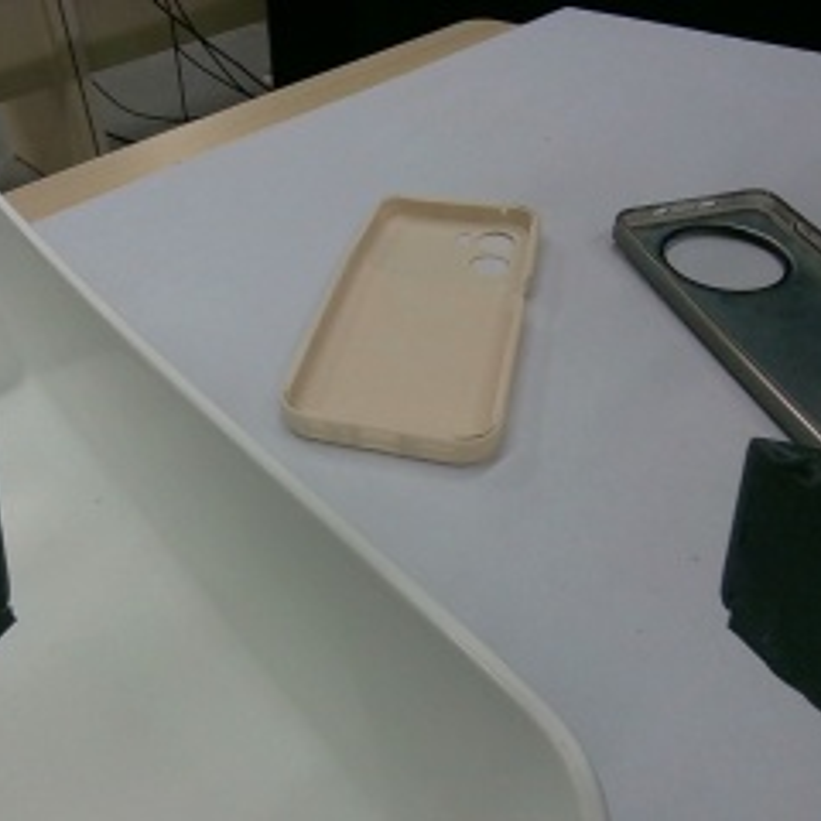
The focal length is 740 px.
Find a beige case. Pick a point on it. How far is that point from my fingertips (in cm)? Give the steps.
Where the fingertips would meet: pixel (366, 460), depth: about 11.4 cm
Beige case: pixel (398, 388), depth: about 28.8 cm
Forward = object depth - fingertip depth = 28.8 - 11.4 = 17.4 cm
Right of the fingertips: about 2.7 cm
Down from the fingertips: about -1.6 cm
Total distance = sqrt(forward^2 + right^2 + down^2) = sqrt(17.4^2 + 2.7^2 + (-1.6)^2) = 17.7 cm
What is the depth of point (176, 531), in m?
0.216
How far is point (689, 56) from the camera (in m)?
0.521
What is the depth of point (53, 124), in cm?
177.4
